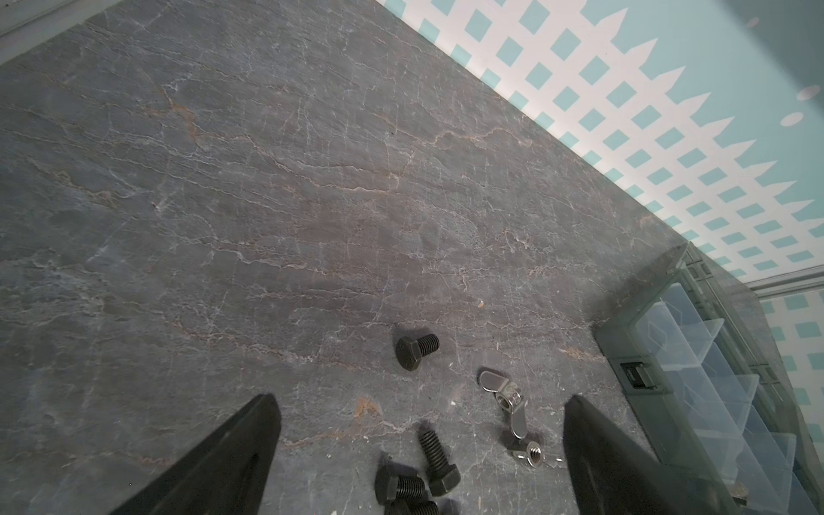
the black screw at pixel (393, 487) in-plane fingertip correction: Left by 1.4 cm, then down by 12.0 cm
end effector lateral offset to the black bolt at pixel (410, 349): Left by 0.3 cm
depth reading for the black bolt at pixel (410, 349): 21.6 cm
